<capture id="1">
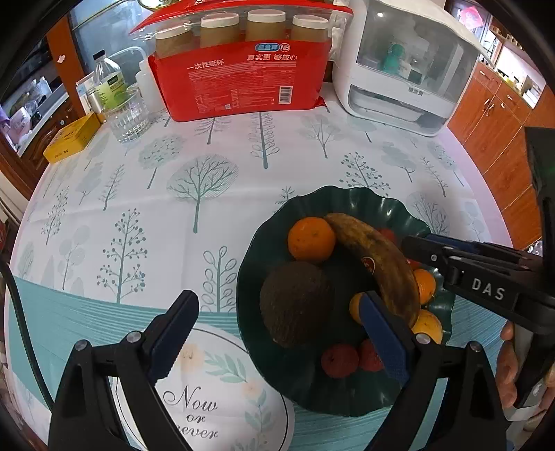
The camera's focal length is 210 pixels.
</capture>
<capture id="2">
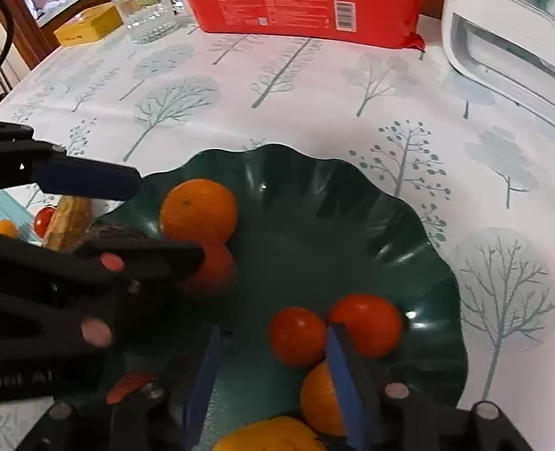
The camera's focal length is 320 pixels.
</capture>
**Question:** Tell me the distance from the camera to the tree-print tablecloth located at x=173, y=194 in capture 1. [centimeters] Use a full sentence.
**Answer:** The image puts the tree-print tablecloth located at x=173, y=194 in capture 1 at a depth of 25.5 centimetres.

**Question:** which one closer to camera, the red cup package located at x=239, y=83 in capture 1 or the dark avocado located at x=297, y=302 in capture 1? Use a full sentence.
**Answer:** When the red cup package located at x=239, y=83 in capture 1 and the dark avocado located at x=297, y=302 in capture 1 are compared by distance to the camera, the closer is the dark avocado.

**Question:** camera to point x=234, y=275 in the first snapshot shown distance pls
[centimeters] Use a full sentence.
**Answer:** The camera's distance to point x=234, y=275 in the first snapshot shown comes out to 21.3 centimetres.

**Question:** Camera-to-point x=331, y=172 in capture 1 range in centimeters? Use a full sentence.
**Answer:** In camera coordinates, point x=331, y=172 in capture 1 has a depth of 27.8 centimetres.

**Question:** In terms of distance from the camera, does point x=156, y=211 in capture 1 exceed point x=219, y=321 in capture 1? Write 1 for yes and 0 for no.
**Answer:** 1

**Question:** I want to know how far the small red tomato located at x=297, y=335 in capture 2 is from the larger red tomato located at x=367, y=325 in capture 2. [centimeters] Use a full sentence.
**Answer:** From the small red tomato located at x=297, y=335 in capture 2 to the larger red tomato located at x=367, y=325 in capture 2 it is 3.2 centimetres.

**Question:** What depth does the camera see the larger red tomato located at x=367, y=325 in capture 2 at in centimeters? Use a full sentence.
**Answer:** The depth of the larger red tomato located at x=367, y=325 in capture 2 is 13.5 centimetres.

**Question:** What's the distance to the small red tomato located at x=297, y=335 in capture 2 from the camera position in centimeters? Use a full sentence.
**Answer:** The small red tomato located at x=297, y=335 in capture 2 sits 13.8 centimetres from the camera.

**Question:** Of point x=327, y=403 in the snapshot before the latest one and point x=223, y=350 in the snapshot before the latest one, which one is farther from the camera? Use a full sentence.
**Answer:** Checking point x=223, y=350 in the snapshot before the latest one against point x=327, y=403 in the snapshot before the latest one, the farther from the camera turns out to be point x=223, y=350 in the snapshot before the latest one.

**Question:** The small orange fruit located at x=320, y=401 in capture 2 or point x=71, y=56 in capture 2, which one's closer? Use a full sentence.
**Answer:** Comparing point x=71, y=56 in capture 2 and the small orange fruit located at x=320, y=401 in capture 2, the smaller distance from the camera belongs to the small orange fruit located at x=320, y=401 in capture 2.

